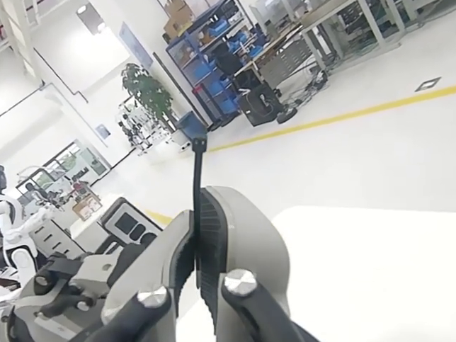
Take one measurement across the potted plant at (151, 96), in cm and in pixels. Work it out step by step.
Actual size ≈ 124.6 cm
Endpoints: (124, 69), (176, 121)
Apparent size = √((176 - 124)² + (121 - 69)²) = 74 px
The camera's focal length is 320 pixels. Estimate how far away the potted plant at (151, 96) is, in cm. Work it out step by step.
Depth = focal length · actual size / apparent size = 320 · 124.6 / 74 = 538.8 cm
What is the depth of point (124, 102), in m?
6.173
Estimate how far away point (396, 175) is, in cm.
164.9
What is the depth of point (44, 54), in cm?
619.2
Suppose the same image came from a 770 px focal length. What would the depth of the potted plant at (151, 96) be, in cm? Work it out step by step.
Depth = focal length · actual size / apparent size = 770 · 124.6 / 74 = 1296.5 cm
